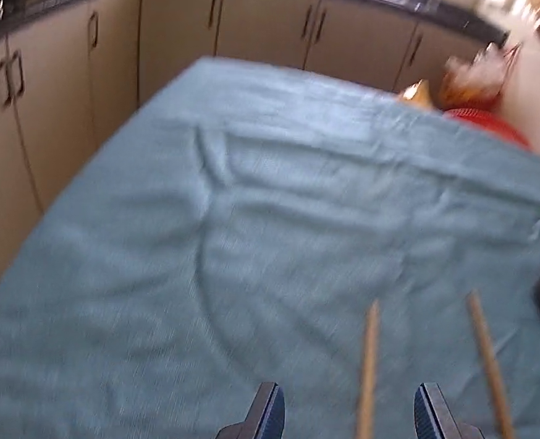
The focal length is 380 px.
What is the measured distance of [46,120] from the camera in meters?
1.02

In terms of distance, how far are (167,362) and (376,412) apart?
127 millimetres

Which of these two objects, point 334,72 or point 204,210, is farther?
point 334,72

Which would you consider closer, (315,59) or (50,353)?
(50,353)

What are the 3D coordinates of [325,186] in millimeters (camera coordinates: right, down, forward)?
(51, -31, 352)

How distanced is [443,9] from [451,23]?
310 millimetres

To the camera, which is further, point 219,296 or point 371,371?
point 219,296

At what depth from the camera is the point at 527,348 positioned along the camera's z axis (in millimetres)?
238

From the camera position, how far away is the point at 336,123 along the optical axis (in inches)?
17.97

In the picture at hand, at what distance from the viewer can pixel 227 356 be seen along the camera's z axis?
0.701 feet

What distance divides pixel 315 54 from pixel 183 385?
4.654 ft

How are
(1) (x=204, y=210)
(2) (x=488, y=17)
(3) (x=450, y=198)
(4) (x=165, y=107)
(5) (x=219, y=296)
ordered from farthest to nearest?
(2) (x=488, y=17) → (4) (x=165, y=107) → (3) (x=450, y=198) → (1) (x=204, y=210) → (5) (x=219, y=296)

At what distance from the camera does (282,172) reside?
14.19 inches

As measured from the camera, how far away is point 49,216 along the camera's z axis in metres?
0.28

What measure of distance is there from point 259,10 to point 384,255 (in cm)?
132.8

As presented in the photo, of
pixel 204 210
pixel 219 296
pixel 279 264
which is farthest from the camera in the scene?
pixel 204 210

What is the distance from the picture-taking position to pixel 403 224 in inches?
12.91

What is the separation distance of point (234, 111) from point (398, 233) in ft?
0.80

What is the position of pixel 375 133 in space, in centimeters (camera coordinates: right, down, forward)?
(12.6, -10.9, 45.3)

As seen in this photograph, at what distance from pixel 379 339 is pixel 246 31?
142.0cm

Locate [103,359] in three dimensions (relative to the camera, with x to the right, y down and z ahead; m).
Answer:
(-0.103, 0.076, 0.200)

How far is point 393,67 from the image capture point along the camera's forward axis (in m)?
1.35

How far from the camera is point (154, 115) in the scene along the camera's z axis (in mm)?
416
